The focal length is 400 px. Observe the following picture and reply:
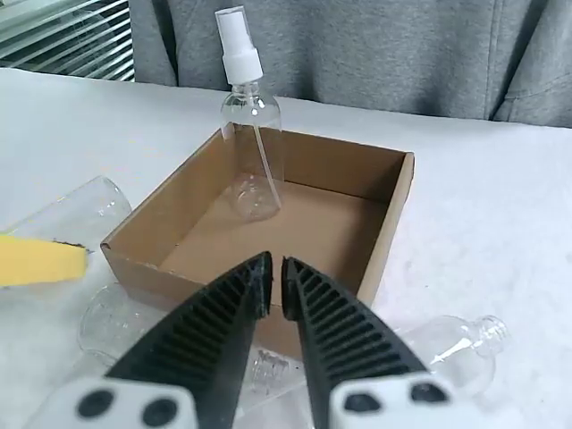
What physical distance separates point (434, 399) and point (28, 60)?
0.898m

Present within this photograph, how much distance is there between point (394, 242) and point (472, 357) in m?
0.092

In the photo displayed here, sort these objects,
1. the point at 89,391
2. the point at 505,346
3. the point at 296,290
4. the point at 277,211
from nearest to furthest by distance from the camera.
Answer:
the point at 89,391 → the point at 296,290 → the point at 505,346 → the point at 277,211

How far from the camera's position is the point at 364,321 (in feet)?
0.335

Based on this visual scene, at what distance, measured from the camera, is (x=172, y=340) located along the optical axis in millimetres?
95

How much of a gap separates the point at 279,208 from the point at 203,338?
22.1 centimetres

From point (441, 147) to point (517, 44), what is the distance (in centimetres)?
10.7

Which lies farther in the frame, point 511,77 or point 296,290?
point 511,77

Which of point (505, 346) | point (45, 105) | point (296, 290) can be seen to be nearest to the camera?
point (296, 290)

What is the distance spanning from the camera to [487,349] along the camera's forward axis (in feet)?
0.745

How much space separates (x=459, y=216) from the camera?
1.006 ft

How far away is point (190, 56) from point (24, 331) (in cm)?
35.5

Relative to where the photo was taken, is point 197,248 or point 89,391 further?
point 197,248

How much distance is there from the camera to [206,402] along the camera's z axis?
0.260 ft

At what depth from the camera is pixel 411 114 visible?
1.364 ft

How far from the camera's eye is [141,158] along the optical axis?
1.276ft

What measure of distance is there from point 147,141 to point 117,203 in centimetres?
10.0

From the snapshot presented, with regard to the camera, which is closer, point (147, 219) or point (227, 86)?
point (147, 219)

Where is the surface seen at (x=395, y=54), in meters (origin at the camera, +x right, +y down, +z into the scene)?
(0.095, -0.151, 0.382)

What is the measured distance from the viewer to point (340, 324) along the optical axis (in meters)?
0.101

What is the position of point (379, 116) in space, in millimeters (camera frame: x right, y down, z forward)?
(87, -101, 417)

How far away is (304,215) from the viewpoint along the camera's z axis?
31.0cm

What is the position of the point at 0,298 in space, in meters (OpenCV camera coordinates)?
(-0.193, 0.055, 0.264)
